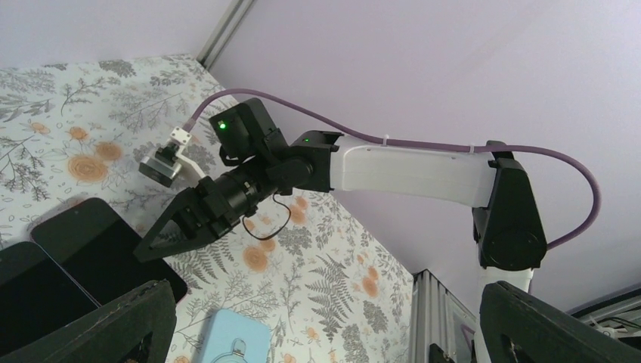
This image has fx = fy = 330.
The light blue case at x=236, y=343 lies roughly 32.2 cm from the fingertips.
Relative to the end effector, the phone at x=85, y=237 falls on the left.
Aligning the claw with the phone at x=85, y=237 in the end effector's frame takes 24.4 cm left and 11.9 cm down.
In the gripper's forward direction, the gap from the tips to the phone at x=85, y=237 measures 19.8 cm.
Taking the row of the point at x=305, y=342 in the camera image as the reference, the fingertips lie above it.
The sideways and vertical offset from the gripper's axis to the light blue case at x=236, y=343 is 9.9 cm left and 24.7 cm down.
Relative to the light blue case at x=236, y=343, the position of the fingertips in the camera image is higher.
